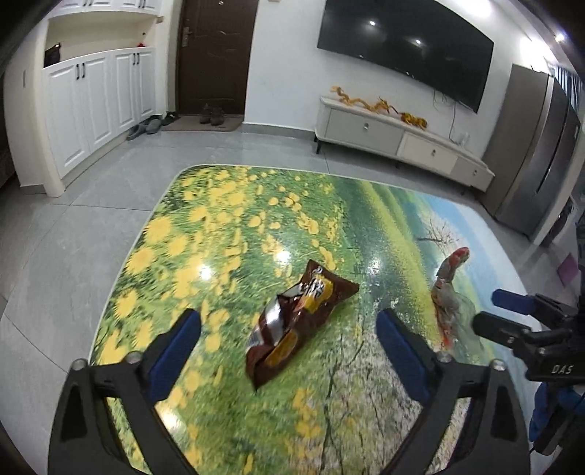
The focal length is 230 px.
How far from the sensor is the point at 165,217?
224mm

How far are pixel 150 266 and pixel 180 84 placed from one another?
267.1 cm

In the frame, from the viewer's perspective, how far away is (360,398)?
12.6 centimetres

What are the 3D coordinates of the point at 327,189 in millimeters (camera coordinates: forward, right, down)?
(304, 53, -79)

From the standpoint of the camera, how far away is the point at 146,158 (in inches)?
49.97

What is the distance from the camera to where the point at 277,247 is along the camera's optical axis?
0.216 m

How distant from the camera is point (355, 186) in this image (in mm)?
321

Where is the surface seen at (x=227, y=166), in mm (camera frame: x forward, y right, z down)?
(316, -93, -120)

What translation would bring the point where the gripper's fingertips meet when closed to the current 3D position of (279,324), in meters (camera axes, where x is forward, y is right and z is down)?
(0.008, -0.006, 0.015)

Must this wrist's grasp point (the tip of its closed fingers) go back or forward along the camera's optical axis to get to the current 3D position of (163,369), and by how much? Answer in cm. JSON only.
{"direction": "back", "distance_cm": 6.8}

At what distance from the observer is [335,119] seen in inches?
53.82

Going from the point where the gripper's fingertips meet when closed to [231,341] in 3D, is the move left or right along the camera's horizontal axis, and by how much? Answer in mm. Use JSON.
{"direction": "left", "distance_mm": 41}

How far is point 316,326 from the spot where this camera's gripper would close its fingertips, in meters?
0.036

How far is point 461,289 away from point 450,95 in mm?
2072

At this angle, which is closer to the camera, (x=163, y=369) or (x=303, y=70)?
(x=163, y=369)

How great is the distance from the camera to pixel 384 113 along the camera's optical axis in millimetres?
1452

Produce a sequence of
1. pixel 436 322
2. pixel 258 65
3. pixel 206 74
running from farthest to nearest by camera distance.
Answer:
pixel 206 74, pixel 258 65, pixel 436 322

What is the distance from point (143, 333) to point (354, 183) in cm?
33.1

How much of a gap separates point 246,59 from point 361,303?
2.462 m

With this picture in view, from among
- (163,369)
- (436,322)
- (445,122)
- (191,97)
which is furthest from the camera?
(191,97)

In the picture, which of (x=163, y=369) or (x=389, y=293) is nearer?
(x=163, y=369)

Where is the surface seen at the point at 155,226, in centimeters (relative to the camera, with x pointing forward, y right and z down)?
(21.3, -14.6, -2.1)

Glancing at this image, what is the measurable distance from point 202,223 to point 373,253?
7.30 inches

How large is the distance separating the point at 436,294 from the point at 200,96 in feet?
8.779

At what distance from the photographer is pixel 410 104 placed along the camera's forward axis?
1.413 meters

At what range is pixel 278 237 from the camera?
22.6cm

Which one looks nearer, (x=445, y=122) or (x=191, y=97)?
(x=445, y=122)
